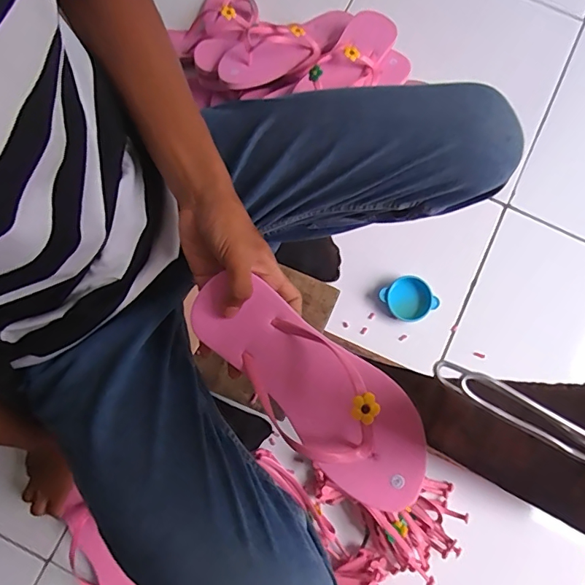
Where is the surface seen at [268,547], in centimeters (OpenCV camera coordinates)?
(-1.7, 18.6, 33.5)

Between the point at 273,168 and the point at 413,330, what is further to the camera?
the point at 413,330

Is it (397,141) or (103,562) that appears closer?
(397,141)

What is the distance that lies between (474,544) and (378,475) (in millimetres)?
378

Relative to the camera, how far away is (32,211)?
29.4 centimetres

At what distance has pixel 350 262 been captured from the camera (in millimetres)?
742

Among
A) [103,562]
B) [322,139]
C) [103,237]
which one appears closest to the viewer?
[103,237]

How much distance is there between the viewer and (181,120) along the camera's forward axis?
15.53 inches

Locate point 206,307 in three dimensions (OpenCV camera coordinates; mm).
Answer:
(-75, 13, 404)

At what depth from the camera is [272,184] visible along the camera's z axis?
17.87 inches

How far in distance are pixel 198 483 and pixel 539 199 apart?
3.690ft

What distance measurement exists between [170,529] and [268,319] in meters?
0.176

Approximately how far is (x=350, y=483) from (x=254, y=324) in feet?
0.520

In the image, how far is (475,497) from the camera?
26.05 inches

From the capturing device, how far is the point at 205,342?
1.322 feet

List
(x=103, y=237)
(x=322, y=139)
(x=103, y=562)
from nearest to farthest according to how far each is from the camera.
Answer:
(x=103, y=237) < (x=322, y=139) < (x=103, y=562)

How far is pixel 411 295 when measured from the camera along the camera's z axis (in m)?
0.716

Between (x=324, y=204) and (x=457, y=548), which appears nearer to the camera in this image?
(x=324, y=204)

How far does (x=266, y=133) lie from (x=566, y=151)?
0.916 m

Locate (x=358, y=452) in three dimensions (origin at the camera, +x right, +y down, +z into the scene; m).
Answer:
(0.053, 0.129, 0.369)

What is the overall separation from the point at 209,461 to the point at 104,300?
0.556 feet

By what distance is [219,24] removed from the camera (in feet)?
2.465

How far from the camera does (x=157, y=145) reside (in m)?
0.404
